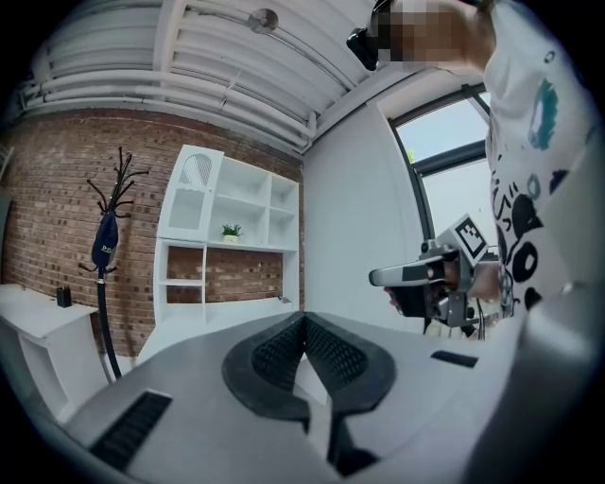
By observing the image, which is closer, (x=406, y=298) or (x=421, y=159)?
(x=406, y=298)

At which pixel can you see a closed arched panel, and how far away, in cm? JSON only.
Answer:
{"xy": [194, 180], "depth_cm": 75.9}

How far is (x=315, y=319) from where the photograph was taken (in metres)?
0.10

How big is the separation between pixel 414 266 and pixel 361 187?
1.15 meters

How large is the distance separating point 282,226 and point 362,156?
101.6 cm

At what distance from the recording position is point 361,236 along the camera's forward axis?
1.10 metres

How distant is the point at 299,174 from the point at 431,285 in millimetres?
1892

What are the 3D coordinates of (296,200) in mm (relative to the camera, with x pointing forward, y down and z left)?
(1302, -371, 55)

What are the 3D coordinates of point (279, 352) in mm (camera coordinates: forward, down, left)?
(69, 64, 13)

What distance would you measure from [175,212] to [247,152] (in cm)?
107.1

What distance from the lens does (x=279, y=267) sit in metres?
1.42

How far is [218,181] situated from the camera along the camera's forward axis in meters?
1.08

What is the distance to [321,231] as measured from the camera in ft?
4.79

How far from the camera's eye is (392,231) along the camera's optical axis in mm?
910

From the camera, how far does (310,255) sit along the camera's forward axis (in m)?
1.55

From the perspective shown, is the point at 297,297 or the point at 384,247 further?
the point at 297,297

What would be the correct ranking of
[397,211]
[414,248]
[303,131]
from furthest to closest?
[303,131] > [397,211] > [414,248]

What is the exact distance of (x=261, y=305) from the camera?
46.23 inches
